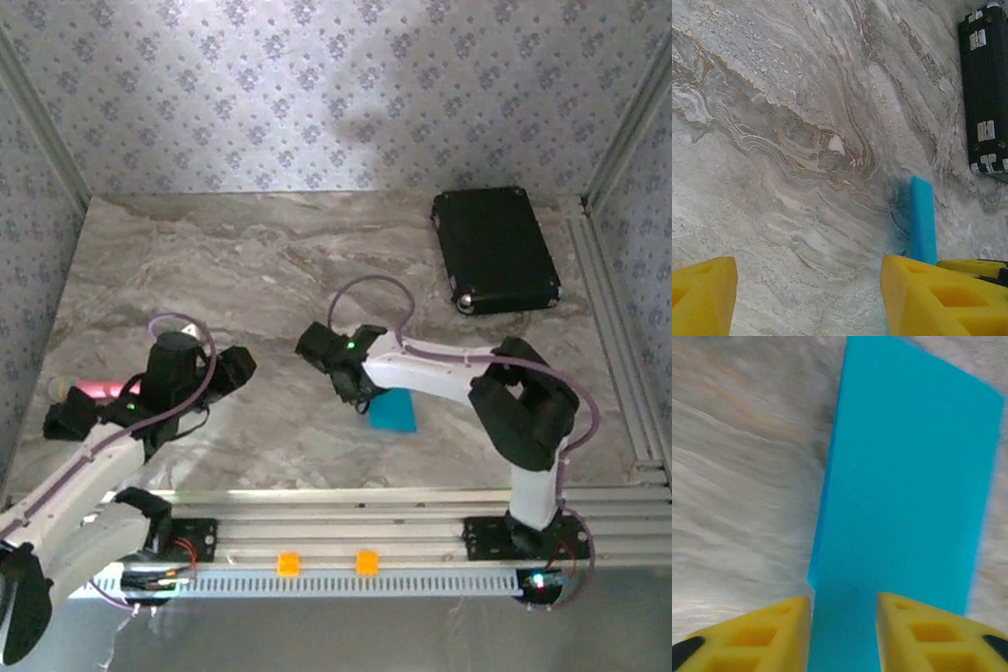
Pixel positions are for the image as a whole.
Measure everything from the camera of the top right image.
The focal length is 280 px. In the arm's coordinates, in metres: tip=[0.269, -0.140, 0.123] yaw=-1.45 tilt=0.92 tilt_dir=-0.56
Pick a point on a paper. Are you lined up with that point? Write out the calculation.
Paper: at (920, 218)
Where the gripper would land if lowered vertically: (700, 251)
Offset right in the picture ≈ 0.236 m
Offset up in the picture ≈ 0.027 m
Picture right, in the arm's axes = (cos(yaw), sin(yaw)) = (cos(-1.45), sin(-1.45)) = (0.121, -0.993)
Picture up, in the arm's axes = (-sin(yaw), cos(yaw)) = (0.993, 0.121)
Move = offset right * picture right + offset up * picture up = 0.236 * (0.121, -0.993) + 0.027 * (0.993, 0.121) = (0.055, -0.231) m
New position = tip + move = (0.269, -0.140) + (0.055, -0.231) = (0.324, -0.371) m
Length of the move = sqrt(0.055^2 + (-0.231)^2) = 0.237 m
Lined up (within 0.02 m)? 0.237 >= 0.02, so no
